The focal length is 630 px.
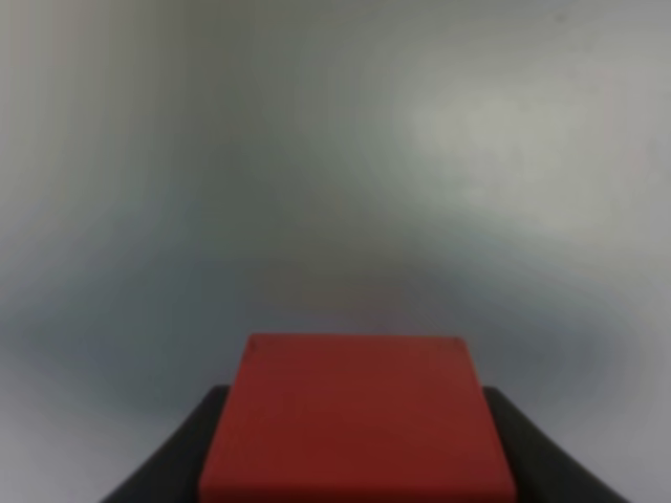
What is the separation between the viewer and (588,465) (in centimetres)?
16.4

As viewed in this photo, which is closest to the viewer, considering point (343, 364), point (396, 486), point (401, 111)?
point (396, 486)

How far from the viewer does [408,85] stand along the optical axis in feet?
0.450

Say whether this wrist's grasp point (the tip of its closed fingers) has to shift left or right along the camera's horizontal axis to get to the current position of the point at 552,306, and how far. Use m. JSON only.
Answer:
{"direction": "right", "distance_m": 0.046}

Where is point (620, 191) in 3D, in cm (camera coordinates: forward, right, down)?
(14.2, 6.2, -1.4)

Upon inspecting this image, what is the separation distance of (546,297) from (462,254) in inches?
0.88

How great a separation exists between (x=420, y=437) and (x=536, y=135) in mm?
75

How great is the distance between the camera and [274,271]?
0.153 m

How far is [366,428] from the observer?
0.316 feet

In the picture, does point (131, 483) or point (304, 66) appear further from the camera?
point (304, 66)

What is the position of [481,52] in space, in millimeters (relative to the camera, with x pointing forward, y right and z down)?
(134, 29, -42)

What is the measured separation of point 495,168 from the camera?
0.141 metres

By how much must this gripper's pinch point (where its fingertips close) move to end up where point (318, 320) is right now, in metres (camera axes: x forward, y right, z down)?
(0.033, -0.009, -0.014)

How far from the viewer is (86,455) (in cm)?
17.4

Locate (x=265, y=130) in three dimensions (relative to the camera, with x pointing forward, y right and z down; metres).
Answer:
(0.142, -0.017, -0.028)

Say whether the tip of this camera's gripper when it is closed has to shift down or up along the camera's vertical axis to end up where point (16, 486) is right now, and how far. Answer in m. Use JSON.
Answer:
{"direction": "down", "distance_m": 0.034}

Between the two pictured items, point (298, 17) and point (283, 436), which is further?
point (298, 17)

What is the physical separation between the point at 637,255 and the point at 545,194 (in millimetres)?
26

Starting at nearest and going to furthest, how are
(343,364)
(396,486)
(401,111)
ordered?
(396,486) → (343,364) → (401,111)

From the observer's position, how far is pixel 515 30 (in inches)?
5.22

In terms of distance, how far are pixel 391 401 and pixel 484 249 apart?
57 millimetres

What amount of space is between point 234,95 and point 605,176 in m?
0.084

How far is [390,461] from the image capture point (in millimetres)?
90

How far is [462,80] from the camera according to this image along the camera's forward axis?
0.136 m

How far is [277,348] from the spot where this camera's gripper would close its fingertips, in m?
0.021

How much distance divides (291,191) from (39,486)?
112mm

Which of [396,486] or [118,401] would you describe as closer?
[396,486]
